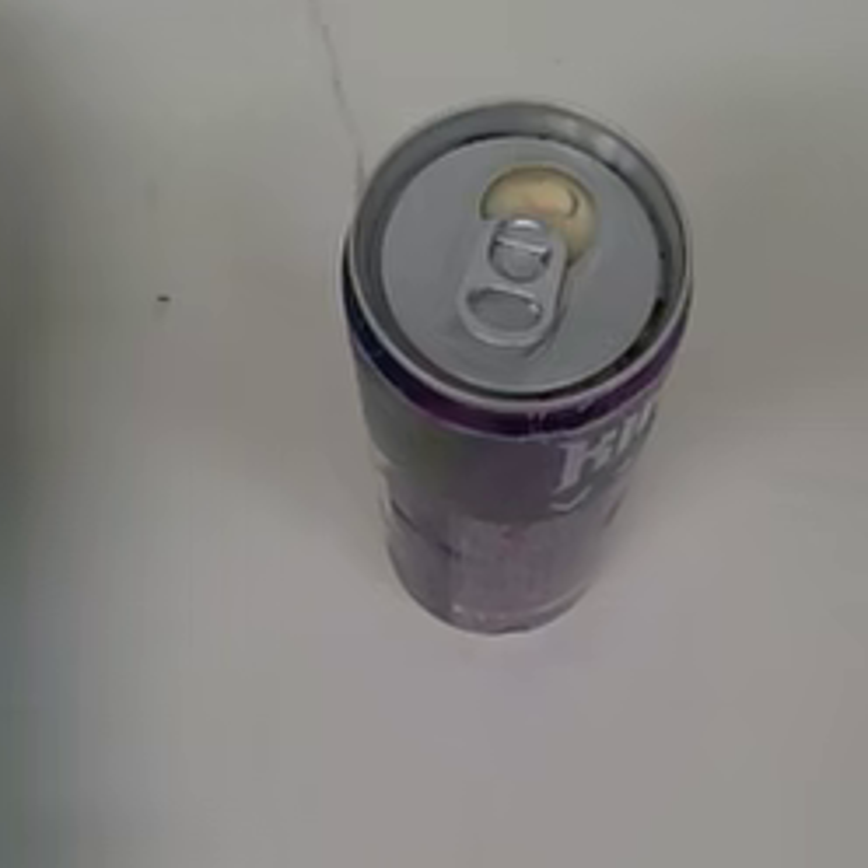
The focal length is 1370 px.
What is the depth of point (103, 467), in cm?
36.0
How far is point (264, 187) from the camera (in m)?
0.382
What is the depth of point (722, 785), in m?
0.348
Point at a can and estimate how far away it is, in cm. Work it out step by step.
Pixel: (519, 281)
Endpoints: (358, 367), (666, 367)
Span in pixels = 666 − 358 = 308 px
Physical span ≈ 5.0 cm
Depth = focal length × physical span ÷ span in pixels = 1370 × 5.0 ÷ 308 = 22.2 cm
